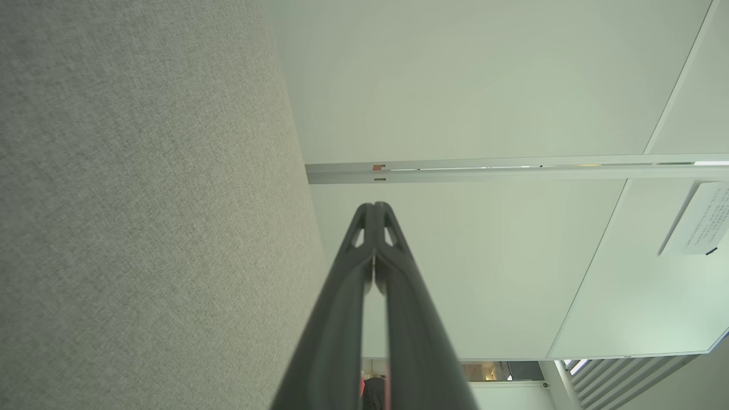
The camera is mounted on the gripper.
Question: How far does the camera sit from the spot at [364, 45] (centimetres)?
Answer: Estimated at 60.5 centimetres.

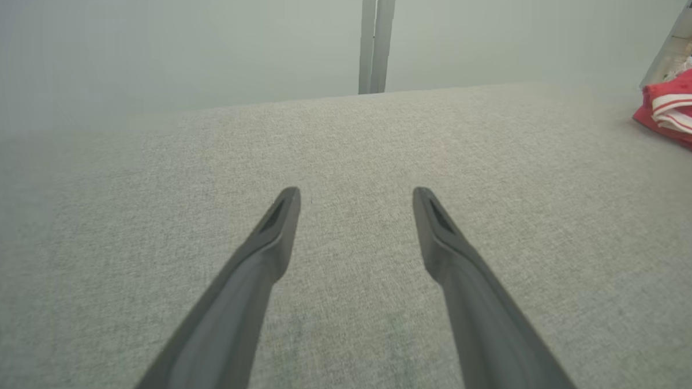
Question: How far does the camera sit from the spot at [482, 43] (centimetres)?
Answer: Estimated at 69.1 centimetres.

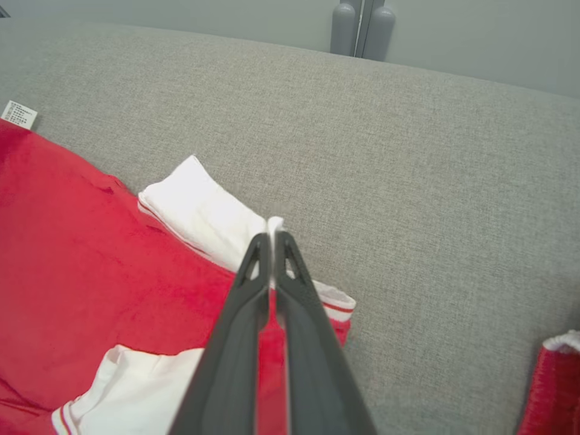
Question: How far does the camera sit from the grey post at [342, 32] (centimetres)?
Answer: Estimated at 55.2 centimetres.

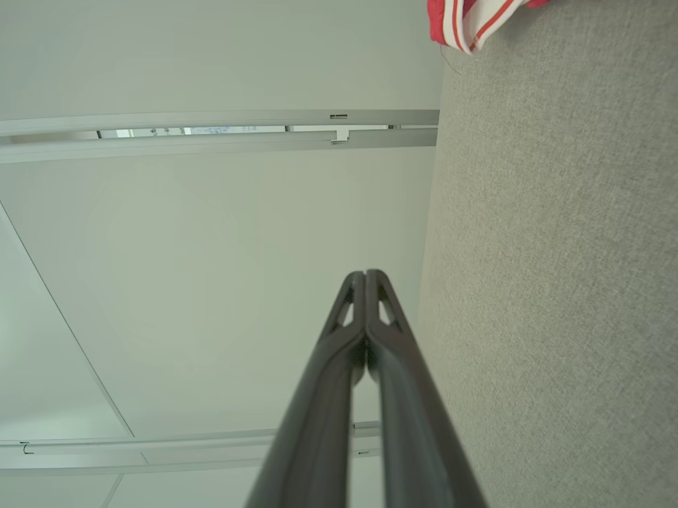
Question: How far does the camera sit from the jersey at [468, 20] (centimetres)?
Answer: Estimated at 21.5 centimetres.

